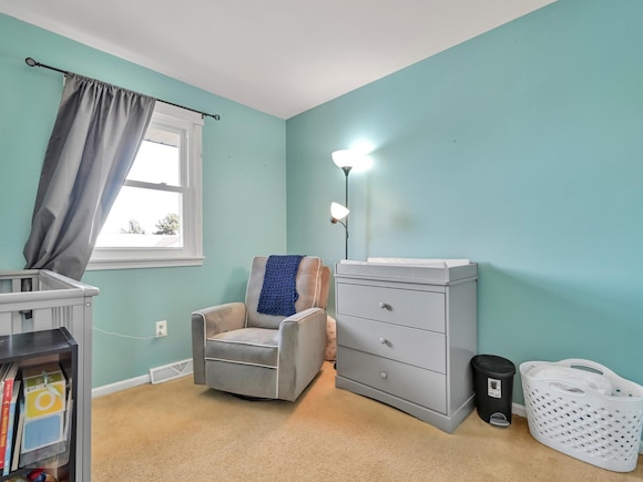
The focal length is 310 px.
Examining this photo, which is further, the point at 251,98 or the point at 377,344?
the point at 251,98

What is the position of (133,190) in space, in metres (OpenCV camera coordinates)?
(-1.39, -0.37, 2.28)

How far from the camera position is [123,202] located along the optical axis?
7.32ft

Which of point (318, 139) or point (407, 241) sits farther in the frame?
point (318, 139)

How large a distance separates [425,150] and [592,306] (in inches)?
53.3

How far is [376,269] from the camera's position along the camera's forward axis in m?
1.96

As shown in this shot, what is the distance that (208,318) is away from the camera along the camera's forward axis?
203 centimetres

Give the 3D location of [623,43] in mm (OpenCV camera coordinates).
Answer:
(1476, -962, 1561)

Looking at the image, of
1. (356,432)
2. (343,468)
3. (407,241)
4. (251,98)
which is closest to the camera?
(343,468)

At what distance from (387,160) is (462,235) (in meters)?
0.83

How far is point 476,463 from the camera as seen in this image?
1.39 metres

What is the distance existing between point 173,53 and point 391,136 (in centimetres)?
166

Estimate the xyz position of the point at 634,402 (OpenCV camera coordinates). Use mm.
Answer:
(1332, 691, 1310)

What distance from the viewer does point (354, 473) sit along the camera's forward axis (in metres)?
1.33

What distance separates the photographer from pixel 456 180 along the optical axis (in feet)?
6.88

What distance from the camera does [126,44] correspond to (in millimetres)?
2057

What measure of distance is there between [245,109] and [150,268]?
1.68 metres

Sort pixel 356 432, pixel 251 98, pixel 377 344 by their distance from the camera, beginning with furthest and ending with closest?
pixel 251 98, pixel 377 344, pixel 356 432

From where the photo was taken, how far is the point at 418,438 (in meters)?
1.58

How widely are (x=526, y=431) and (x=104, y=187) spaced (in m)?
2.92

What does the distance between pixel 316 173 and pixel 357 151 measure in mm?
500

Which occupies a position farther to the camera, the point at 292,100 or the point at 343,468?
the point at 292,100

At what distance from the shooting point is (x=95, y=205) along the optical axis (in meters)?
1.95
